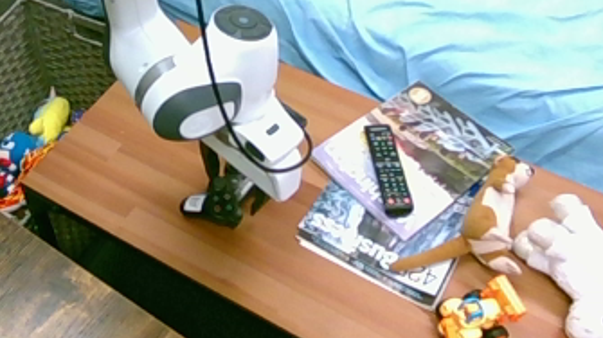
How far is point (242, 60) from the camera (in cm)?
83.6
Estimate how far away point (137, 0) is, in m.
0.682
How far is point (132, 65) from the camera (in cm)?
86.1
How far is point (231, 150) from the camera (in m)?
1.007
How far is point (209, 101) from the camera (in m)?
0.818
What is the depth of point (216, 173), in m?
1.109
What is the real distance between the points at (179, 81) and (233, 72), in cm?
6.3
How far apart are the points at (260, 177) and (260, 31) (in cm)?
23.6
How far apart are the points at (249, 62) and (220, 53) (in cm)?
3.7
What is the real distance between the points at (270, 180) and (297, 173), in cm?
3.7
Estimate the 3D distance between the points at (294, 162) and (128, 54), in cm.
25.6
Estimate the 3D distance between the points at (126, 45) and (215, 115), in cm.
13.6
